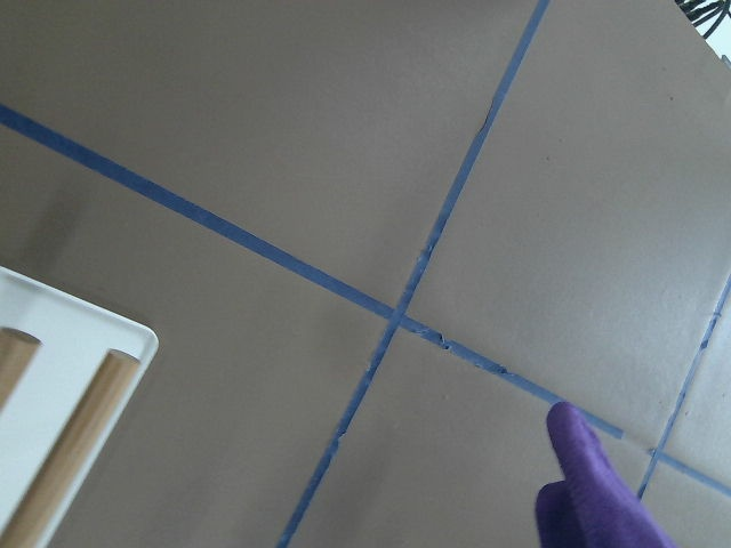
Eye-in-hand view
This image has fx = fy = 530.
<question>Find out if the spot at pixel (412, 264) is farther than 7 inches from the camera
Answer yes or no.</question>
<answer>yes</answer>
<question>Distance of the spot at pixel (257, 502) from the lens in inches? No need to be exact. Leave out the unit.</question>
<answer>15</answer>
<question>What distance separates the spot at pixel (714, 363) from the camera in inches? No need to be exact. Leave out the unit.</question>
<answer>24</answer>
